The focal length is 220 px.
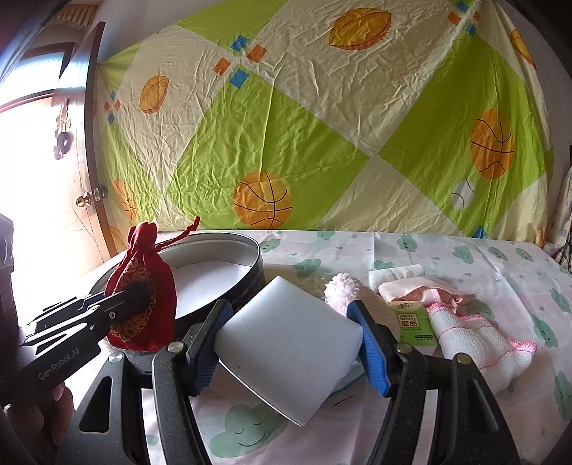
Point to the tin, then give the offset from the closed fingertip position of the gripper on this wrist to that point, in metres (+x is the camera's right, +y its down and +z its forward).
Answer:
[229,250], offset (-0.107, -0.028, 0.254)

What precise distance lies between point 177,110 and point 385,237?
0.60m

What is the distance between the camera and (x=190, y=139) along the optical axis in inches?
18.46

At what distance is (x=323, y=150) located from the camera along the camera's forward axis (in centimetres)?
40.4

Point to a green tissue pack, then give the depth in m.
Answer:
(415, 322), 0.178 m

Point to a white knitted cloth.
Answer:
[476,336]

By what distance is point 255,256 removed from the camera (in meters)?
0.33

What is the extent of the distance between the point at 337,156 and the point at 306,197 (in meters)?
0.12

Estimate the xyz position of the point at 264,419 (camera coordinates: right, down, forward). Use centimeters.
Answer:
(-1.9, 13.9, 13.5)

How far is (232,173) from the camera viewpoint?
47.8 cm

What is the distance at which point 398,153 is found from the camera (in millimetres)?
374

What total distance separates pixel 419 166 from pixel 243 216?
1.395 feet

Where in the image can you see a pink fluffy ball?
[341,292]

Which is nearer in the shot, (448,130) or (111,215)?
(448,130)

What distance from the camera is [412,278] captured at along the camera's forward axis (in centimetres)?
24.0

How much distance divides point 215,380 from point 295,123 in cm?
44.1

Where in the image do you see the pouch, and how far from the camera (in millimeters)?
[164, 298], 147 millimeters

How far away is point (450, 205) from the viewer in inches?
14.83

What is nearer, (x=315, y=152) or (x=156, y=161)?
(x=315, y=152)

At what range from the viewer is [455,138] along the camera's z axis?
0.32m

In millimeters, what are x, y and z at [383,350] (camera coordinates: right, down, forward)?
(37, 40, 73)

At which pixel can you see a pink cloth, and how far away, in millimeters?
[425, 292], 212 millimeters

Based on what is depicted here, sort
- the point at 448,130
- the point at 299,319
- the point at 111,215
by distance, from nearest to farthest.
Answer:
the point at 299,319 → the point at 448,130 → the point at 111,215
